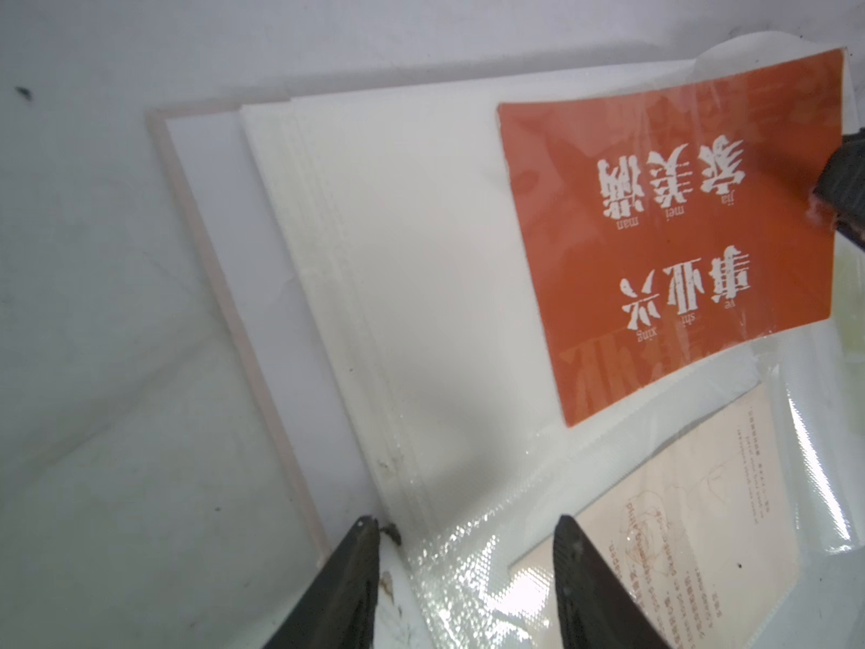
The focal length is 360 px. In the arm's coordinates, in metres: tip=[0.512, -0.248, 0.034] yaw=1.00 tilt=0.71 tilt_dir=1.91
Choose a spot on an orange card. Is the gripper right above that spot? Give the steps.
Orange card: at (676, 226)
Spot straight below the gripper: (441, 519)
Error right in the picture ~ 0.091 m
Error up in the picture ~ 0.088 m
Picture right, in the arm's axes = (cos(yaw), sin(yaw)) = (cos(1.00), sin(1.00)) = (0.540, 0.841)
Picture up, in the arm's axes = (-sin(yaw), cos(yaw)) = (-0.841, 0.540)
Move = error right * picture right + error up * picture up = 0.091 * (0.540, 0.841) + 0.088 * (-0.841, 0.540) = (-0.025, 0.124) m
Goal = tip + move = (0.512, -0.248) + (-0.025, 0.124) = (0.487, -0.124) m
Length of the move = sqrt((-0.025)**2 + 0.124**2) = 0.126 m
Lined up (within 0.02 m)? 0.126 >= 0.02, so no
